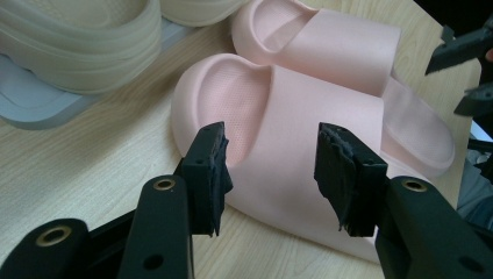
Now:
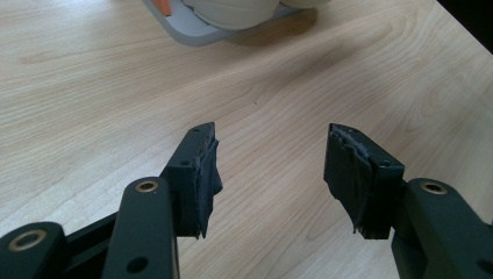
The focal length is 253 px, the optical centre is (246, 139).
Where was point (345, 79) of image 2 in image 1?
hidden
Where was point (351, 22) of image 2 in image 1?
hidden
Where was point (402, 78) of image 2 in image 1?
hidden
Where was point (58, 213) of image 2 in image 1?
out of view
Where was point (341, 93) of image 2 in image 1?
hidden
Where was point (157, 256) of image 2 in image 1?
on the gripper
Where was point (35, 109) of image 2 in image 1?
out of view
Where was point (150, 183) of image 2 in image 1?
on the gripper
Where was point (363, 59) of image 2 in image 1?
hidden
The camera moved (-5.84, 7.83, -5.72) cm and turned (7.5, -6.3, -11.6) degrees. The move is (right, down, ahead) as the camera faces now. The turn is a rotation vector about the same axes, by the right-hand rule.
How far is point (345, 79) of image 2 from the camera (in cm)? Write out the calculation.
Same point in image 1: hidden, so can't triangulate
Estimated depth: about 29.0 cm
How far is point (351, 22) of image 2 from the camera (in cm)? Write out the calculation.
Same point in image 1: hidden, so can't triangulate
Estimated depth: about 34.8 cm
